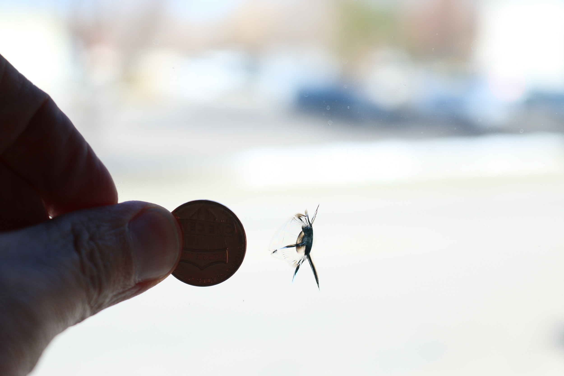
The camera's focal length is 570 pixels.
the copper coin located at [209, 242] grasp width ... 19 millimetres
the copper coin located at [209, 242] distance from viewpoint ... 127 millimetres
